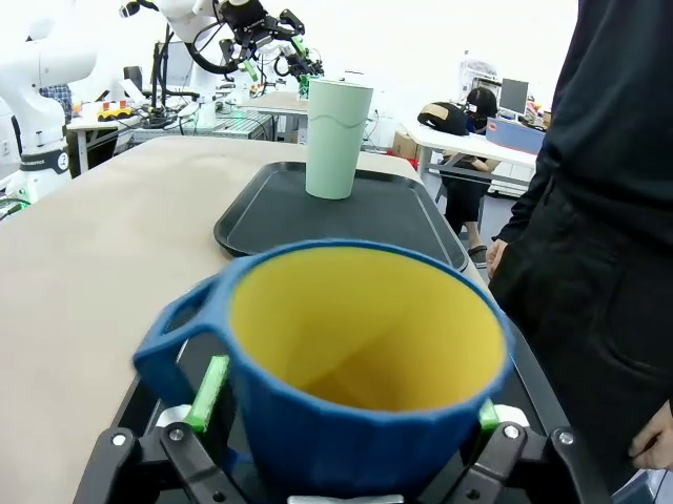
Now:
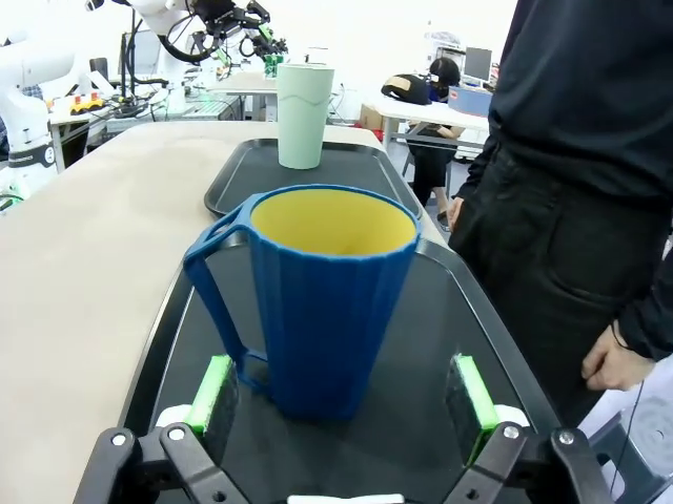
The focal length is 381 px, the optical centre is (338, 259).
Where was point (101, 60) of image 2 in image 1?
[135, 68]
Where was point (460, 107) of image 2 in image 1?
[497, 140]
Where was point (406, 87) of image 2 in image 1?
[443, 116]
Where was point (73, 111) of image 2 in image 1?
[100, 117]
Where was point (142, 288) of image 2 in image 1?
[127, 335]
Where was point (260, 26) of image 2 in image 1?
[293, 38]
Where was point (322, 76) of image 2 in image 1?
[358, 95]
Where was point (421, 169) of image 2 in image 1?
[453, 202]
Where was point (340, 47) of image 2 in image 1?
[376, 73]
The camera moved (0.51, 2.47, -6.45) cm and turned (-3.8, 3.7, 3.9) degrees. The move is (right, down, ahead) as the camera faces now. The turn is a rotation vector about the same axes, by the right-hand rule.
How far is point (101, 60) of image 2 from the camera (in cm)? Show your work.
In image 1: (135, 68)
Lens distortion: too large to triangulate
Depth by eye ≈ 305.0 cm
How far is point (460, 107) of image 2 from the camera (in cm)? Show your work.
In image 1: (497, 140)
Lens distortion: too large to triangulate
Depth by eye ≈ 145.7 cm
